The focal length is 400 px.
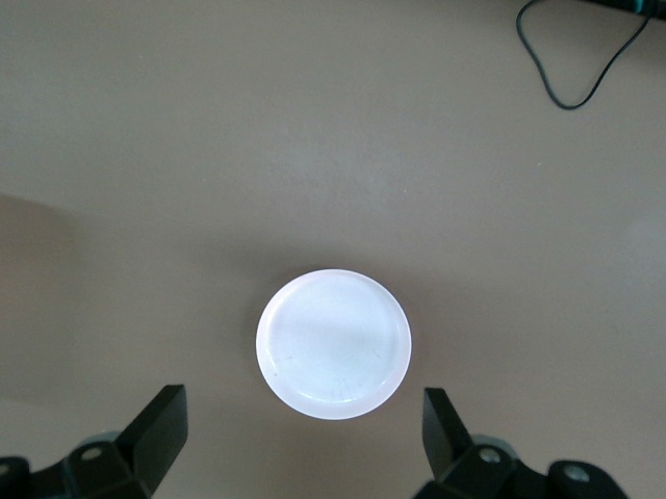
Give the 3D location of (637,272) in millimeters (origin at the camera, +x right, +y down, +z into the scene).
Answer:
(362, 26, 479)

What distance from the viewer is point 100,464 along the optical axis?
0.102 meters

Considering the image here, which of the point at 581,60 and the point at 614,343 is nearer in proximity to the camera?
the point at 581,60

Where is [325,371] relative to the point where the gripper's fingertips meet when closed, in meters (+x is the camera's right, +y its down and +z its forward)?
(-0.002, 0.090, 0.336)

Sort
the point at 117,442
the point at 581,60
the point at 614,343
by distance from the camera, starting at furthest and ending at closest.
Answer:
the point at 614,343 → the point at 581,60 → the point at 117,442

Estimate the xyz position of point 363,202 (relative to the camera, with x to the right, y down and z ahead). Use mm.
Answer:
(33, -58, 479)

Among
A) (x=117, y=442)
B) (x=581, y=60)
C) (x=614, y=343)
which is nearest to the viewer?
(x=117, y=442)

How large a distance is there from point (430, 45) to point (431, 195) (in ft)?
0.565

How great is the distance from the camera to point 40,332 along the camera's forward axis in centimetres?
50.8

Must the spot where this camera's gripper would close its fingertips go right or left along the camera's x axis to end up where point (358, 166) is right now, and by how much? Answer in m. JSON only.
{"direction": "right", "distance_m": 0.038}

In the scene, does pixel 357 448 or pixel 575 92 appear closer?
pixel 575 92

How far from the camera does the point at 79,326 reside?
50.6cm

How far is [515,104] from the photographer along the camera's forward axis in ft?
1.518

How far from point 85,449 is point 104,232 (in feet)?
1.474

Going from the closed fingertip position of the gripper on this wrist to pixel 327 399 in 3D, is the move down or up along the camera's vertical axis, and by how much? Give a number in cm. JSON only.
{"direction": "down", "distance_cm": 12.6}

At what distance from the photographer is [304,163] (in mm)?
477

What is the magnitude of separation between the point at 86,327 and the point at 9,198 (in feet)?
0.607

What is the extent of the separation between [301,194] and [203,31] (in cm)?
22.0

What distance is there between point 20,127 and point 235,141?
0.864 ft

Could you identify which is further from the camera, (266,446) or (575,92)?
(266,446)

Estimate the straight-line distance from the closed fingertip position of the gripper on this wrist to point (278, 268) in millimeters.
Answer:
335

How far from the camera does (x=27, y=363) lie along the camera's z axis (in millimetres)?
512

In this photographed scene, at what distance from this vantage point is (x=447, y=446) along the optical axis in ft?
0.379

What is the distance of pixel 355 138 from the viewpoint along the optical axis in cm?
47.2

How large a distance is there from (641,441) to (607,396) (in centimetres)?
7.3

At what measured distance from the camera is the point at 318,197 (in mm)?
481

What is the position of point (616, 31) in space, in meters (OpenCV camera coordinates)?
(0.317, -0.248, 0.451)
